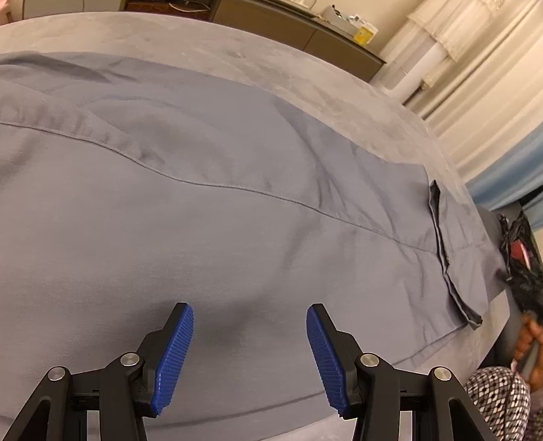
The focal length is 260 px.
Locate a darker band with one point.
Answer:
[446,266]

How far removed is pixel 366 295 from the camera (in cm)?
20.9

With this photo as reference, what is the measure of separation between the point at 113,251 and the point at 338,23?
2.04 m

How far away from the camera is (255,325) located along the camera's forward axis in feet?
0.49

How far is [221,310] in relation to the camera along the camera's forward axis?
143 millimetres

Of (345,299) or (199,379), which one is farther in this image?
(345,299)

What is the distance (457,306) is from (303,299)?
0.28m

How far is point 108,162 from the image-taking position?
0.481ft

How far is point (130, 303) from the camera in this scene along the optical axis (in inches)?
4.65

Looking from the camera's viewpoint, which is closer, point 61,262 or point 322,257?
point 61,262

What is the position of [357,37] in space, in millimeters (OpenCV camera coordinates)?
(638, -1307, 1470)

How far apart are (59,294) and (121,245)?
0.04 metres

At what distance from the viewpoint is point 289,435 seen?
0.12 m

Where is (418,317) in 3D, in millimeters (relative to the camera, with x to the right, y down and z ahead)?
(159, 99, 236)

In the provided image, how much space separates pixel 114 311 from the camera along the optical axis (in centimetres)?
11.1

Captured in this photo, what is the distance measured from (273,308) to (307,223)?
3.06 inches

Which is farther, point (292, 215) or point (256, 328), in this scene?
point (292, 215)

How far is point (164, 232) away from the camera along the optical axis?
0.481 feet
